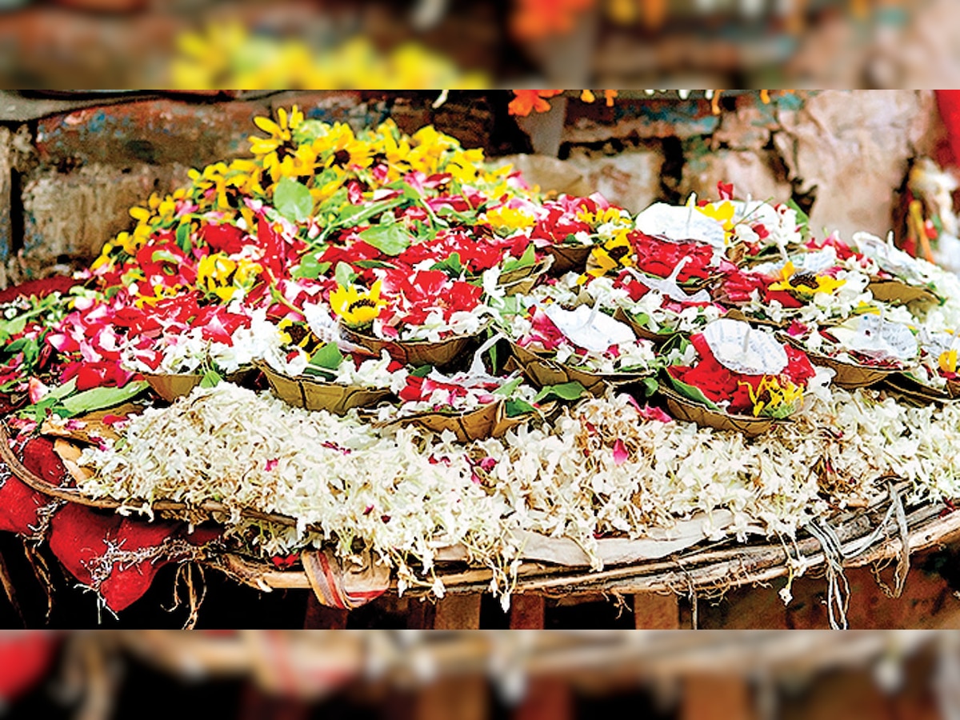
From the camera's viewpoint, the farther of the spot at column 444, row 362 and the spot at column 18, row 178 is the spot at column 18, row 178.
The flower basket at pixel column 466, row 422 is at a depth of 1.29 meters.
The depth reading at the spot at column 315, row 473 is 1.25 meters.
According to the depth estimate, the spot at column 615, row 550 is 1.27 meters from the camera.
